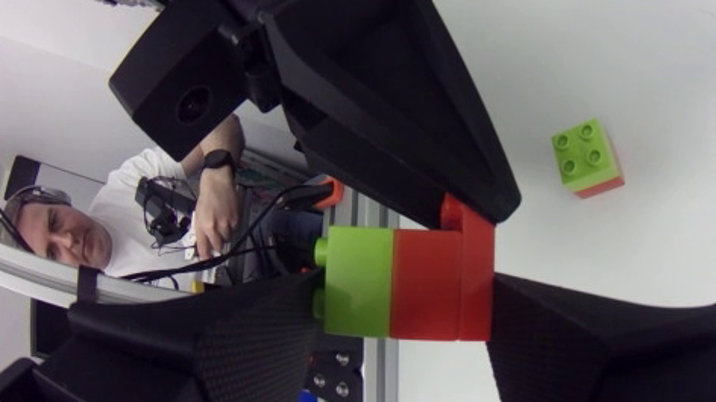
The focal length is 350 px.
**Question:** Can I get the width of the red brick near x=442, y=284? No need to be exact.
**Answer:** 2 cm

**Question:** How far off is the green brick near x=355, y=284 from the red brick near x=442, y=284? No need to be exact.
**Answer:** 3 cm

